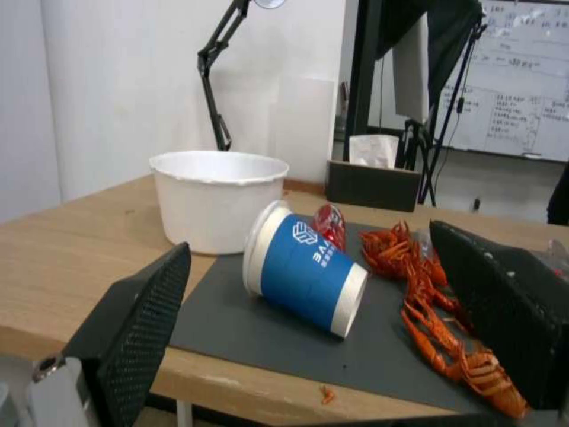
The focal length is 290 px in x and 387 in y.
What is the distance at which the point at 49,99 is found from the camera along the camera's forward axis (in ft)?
2.99

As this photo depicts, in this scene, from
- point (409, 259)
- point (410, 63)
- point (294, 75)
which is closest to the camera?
point (409, 259)

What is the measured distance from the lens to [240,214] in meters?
0.41

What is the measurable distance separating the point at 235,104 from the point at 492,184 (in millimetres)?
2788

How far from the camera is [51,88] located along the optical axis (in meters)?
0.94

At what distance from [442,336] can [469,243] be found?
9.28 inches

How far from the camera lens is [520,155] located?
8.028ft

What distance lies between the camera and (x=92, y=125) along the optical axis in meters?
0.94

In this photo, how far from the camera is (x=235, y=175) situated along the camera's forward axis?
0.59 m

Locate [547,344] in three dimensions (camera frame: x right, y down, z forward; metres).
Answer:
(0.064, 0.023, 0.070)

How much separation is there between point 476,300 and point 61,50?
1.20 metres

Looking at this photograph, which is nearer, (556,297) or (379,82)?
(556,297)

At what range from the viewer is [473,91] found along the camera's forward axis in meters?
2.39

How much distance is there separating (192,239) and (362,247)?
28.1 cm

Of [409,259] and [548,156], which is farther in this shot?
[548,156]

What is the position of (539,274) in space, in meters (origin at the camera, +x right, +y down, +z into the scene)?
(0.071, 0.012, 0.080)

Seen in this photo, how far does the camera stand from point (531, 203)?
2.68m

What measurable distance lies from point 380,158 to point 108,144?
2.813 feet

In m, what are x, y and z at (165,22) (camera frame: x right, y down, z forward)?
(-0.350, -0.430, 0.840)

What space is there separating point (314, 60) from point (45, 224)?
67.0 cm

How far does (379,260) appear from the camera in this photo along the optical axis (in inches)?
16.34

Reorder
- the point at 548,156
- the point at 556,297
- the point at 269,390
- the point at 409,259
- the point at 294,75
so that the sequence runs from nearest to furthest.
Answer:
1. the point at 556,297
2. the point at 269,390
3. the point at 409,259
4. the point at 294,75
5. the point at 548,156

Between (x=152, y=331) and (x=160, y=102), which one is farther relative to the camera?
(x=160, y=102)
